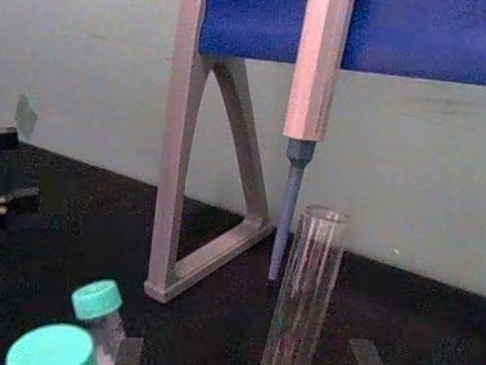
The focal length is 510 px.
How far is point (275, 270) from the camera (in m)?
0.343
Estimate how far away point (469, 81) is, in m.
0.272
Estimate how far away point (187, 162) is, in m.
0.410
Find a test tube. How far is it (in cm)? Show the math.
Location: (313, 265)
Edge pixels: (270, 328), (317, 340)
Size in pixels = sqrt((317 - 270)**2 + (340 - 328)**2) = 49 px
Actual size ~ 1.8 cm
Depth = focal length * actual size / size in pixels = 510 * 1.8 / 49 = 18.7 cm
